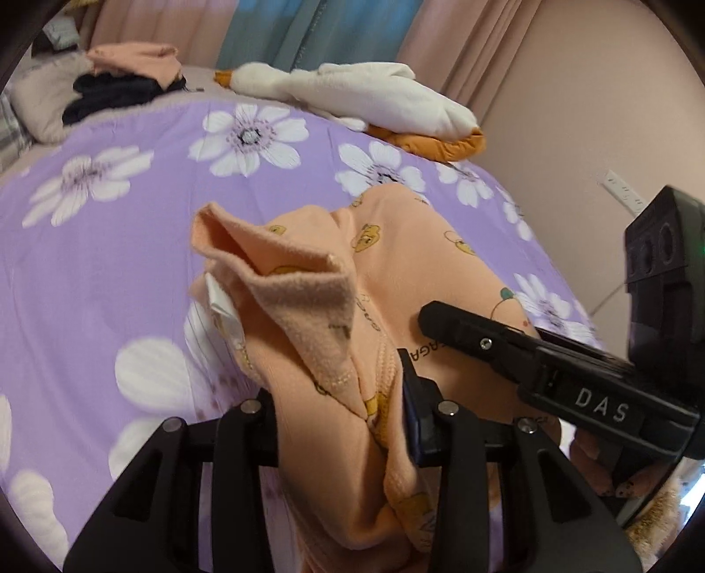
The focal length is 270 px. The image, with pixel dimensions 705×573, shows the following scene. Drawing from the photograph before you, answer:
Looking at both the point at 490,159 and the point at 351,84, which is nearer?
the point at 351,84

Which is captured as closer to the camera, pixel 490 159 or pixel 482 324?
pixel 482 324

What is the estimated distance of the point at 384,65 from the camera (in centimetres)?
51.3

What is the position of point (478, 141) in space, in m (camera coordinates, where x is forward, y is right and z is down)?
(0.583, 0.329, -0.386)

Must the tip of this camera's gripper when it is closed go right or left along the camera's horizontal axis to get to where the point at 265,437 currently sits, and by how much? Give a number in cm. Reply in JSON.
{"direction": "left", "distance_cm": 2.7}

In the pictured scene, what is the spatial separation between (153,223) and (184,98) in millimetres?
410

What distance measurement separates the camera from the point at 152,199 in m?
0.278

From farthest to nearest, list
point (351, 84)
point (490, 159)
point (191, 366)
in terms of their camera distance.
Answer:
point (490, 159)
point (351, 84)
point (191, 366)

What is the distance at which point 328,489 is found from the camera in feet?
0.233

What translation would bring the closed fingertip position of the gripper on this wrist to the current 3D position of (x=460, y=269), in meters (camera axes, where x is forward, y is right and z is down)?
(0.010, 0.059, -0.045)

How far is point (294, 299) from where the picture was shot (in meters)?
0.078

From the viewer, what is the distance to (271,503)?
0.415ft

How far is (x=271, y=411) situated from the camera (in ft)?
0.263

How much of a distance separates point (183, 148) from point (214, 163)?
3.51 inches

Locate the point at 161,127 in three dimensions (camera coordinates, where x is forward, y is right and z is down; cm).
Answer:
(37.5, -39.3, -32.9)

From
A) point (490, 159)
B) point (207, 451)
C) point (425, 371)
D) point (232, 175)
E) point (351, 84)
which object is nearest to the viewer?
point (207, 451)

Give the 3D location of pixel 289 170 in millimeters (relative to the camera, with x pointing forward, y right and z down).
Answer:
(434, -111, -207)

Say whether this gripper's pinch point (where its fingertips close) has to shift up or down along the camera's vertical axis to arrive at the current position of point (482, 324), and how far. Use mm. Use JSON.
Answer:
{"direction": "up", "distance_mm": 19}

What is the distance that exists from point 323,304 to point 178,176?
407 millimetres

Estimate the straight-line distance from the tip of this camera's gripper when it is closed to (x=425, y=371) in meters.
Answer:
0.038

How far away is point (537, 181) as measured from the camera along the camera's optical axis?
3.485 ft

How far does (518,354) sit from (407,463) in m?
0.054

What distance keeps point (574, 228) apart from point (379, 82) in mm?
1038

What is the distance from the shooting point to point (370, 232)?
0.171 meters

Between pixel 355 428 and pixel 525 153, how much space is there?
1574 mm

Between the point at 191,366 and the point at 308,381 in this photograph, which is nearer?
the point at 308,381

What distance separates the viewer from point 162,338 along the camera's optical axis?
0.177 m
